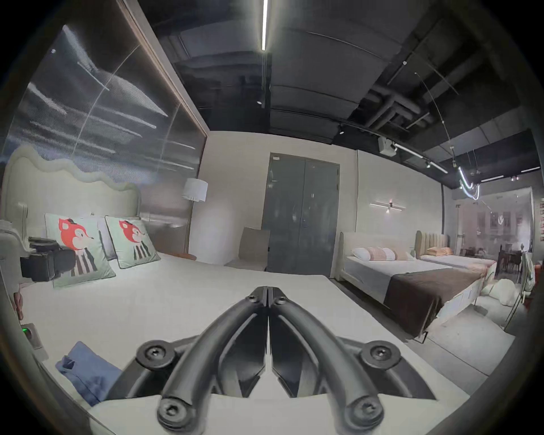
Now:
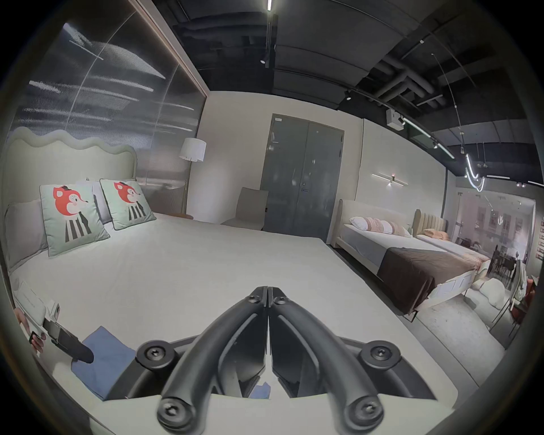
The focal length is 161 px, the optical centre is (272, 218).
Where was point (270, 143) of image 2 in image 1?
[269, 181]
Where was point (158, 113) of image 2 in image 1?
[161, 150]
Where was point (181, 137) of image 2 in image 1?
[183, 176]
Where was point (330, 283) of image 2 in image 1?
[337, 320]
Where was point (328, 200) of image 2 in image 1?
[329, 233]
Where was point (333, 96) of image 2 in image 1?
[327, 132]
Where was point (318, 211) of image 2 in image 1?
[320, 246]
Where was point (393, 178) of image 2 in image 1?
[390, 205]
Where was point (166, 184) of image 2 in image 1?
[169, 222]
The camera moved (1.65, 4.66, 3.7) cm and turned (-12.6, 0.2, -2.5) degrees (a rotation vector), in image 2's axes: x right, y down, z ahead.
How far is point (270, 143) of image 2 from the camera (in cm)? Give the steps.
Same point in image 1: (269, 181)
Lens distortion: too large to triangulate
Depth ≈ 271.6 cm
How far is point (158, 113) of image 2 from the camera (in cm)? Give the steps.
Same point in image 1: (161, 150)
Lens distortion: too large to triangulate
Depth ≈ 140.2 cm
